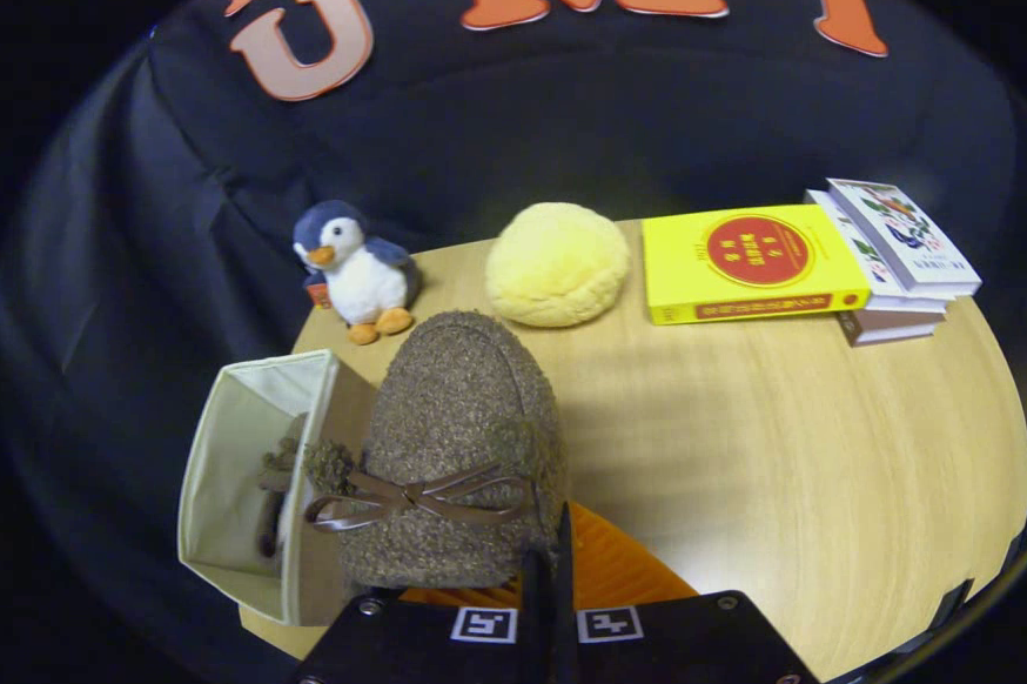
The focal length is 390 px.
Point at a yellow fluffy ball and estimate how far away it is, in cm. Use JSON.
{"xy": [557, 265], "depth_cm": 37.6}
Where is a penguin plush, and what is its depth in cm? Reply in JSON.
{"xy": [356, 270], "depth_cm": 44.7}
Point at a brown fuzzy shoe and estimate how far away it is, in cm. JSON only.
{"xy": [458, 441], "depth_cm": 12.1}
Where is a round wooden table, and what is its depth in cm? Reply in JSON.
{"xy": [821, 464], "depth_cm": 28.1}
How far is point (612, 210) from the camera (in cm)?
61.1
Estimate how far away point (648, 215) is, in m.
0.601
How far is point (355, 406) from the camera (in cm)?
29.1
